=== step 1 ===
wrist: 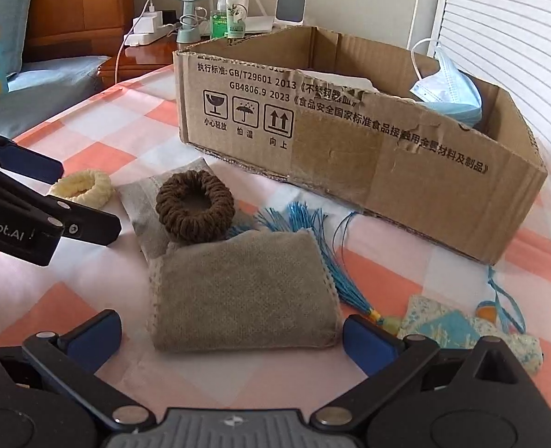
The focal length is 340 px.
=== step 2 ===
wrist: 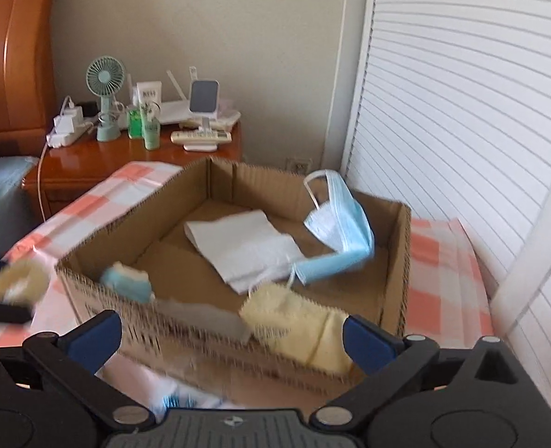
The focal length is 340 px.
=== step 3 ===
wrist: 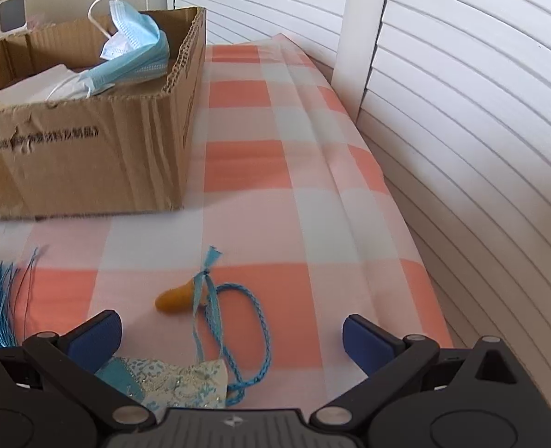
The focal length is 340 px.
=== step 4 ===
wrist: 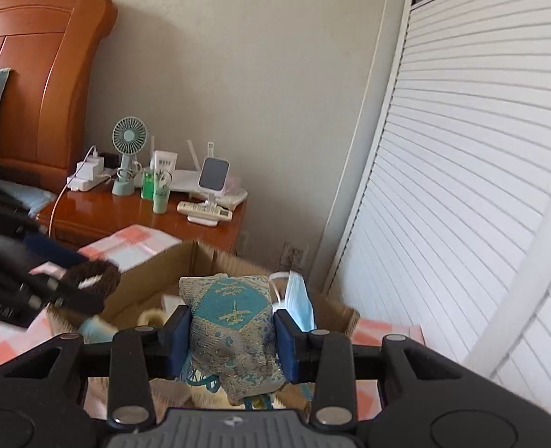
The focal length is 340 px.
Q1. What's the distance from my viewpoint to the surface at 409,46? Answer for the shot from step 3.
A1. 0.266 meters

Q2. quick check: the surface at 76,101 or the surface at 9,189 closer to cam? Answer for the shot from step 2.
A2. The surface at 9,189

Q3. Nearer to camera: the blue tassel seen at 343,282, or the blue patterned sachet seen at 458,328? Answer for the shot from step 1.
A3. The blue patterned sachet

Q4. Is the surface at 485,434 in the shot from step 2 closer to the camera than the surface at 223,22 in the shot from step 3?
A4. Yes

